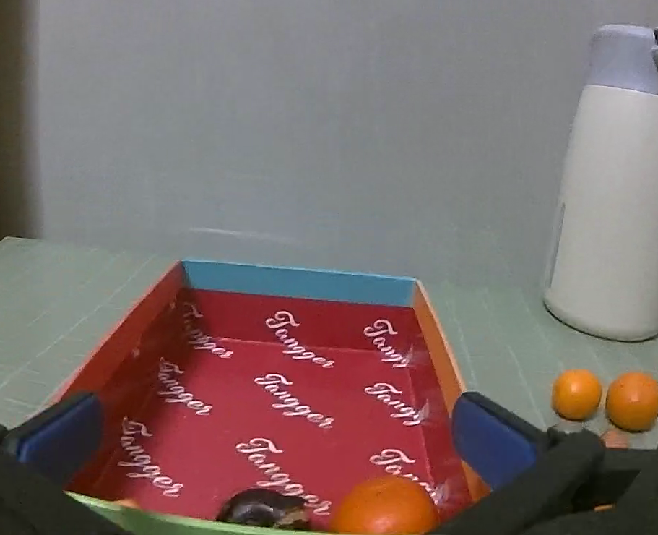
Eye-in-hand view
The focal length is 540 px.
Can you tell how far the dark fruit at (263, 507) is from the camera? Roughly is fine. ~188 mm.
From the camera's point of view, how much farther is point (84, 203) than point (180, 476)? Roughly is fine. ~370 mm.
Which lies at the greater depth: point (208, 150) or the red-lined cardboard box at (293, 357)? Point (208, 150).
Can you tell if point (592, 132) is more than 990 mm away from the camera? No.
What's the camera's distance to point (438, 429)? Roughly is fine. ~253 mm.
